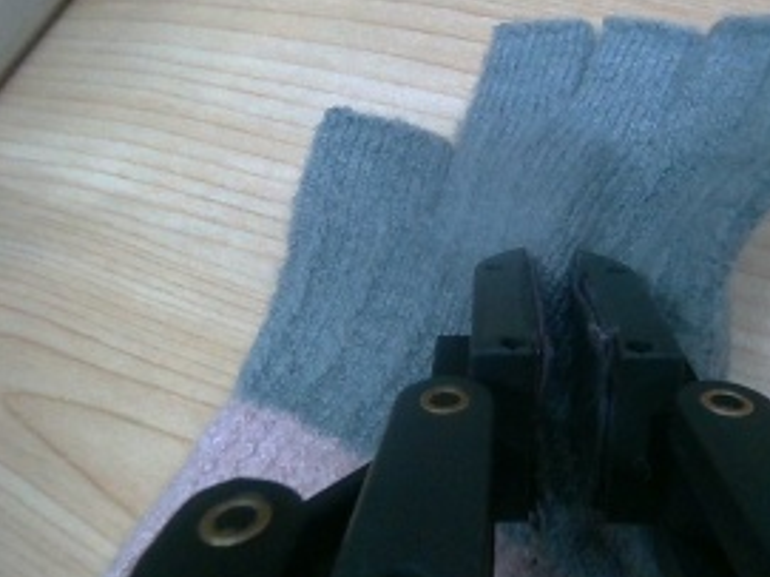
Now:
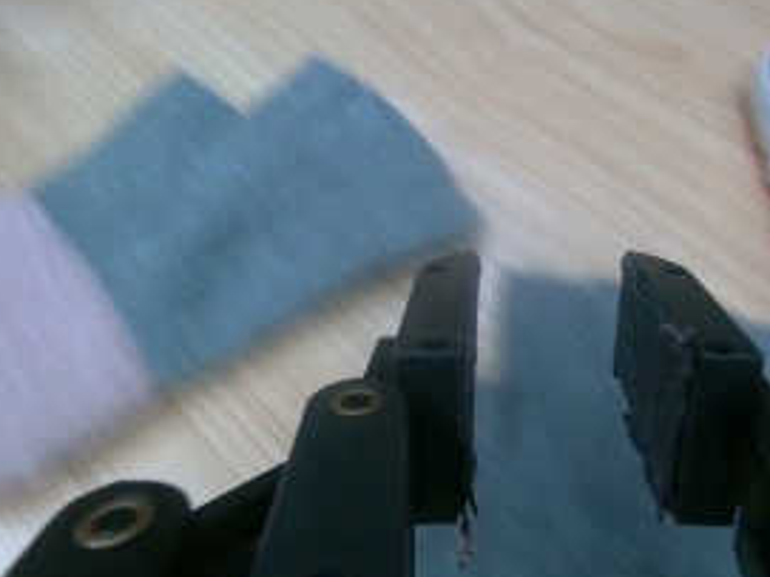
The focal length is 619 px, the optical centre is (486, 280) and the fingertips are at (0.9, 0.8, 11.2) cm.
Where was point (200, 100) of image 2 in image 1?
[384, 140]
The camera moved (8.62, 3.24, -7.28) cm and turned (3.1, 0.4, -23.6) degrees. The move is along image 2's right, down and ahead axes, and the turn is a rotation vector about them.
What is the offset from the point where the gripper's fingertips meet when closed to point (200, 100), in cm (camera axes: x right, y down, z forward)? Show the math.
Same point in image 1: (384, 140)
Lens distortion: small
Corrected for the turn = (384, 140) rotated by (-3.1, -0.4, 23.6) degrees = (438, 144)
Disparity in x = 438 − 200 = 238 px
Pixels from centre = 438 − 486 = -48 px
Depth = (focal length × move right − pixels from centre × move ahead) / disparity = (619 × 8.62 − (-48) × (-7.28)) / 238 = (5335.78 − 349.44) / 238 = 4986.34 / 238 = 21.0 cm
Right of the camera = (x − centre x) × depth / focal length = (200 − 486) × 21.0 / 619 = -9.7 cm
Down from the camera = (y − centre y) × depth / focal length = (100 − 280) × 21.0 / 619 = -6.1 cm
From the fingertips = (right, down, depth) − fingertips = (-9.7, -6.1, 21.0) − (0.9, 0.8, 11.2) = (-10.6, -6.9, 9.8) cm
Is that point where the fingertips would close? no
